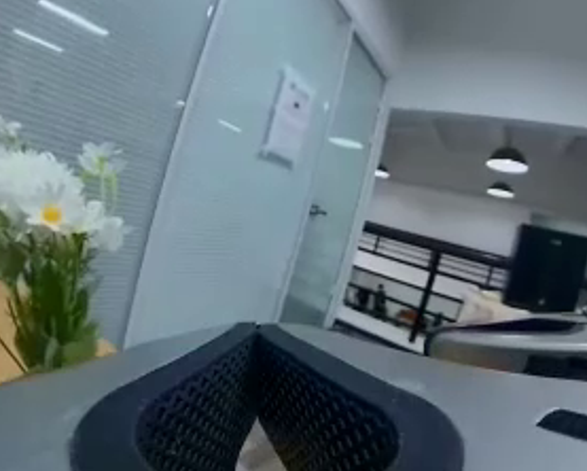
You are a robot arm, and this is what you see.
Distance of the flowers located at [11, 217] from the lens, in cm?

14 cm.

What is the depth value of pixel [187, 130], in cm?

113 cm.

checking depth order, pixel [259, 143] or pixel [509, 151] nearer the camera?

Pixel [259, 143].

